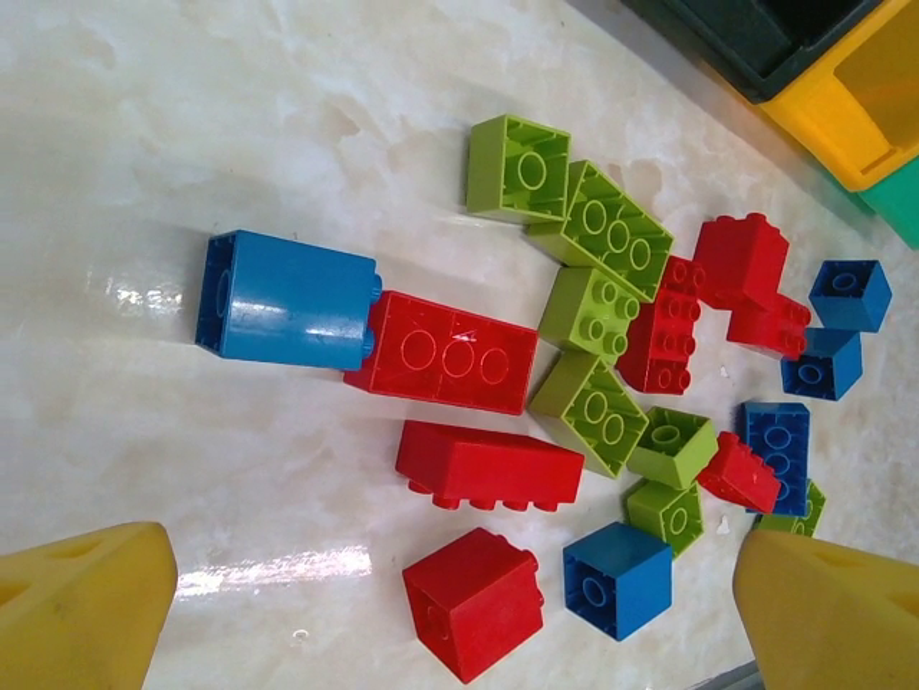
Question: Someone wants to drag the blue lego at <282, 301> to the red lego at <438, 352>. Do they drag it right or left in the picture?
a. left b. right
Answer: b.

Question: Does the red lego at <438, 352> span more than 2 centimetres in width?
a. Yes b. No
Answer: a.

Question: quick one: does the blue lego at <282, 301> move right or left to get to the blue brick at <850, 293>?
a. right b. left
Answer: a.

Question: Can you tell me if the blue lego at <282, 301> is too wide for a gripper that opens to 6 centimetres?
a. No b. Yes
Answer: a.

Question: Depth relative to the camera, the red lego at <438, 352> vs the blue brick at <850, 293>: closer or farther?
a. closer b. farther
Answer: a.

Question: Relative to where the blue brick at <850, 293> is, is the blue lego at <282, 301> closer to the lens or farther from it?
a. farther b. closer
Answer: b.

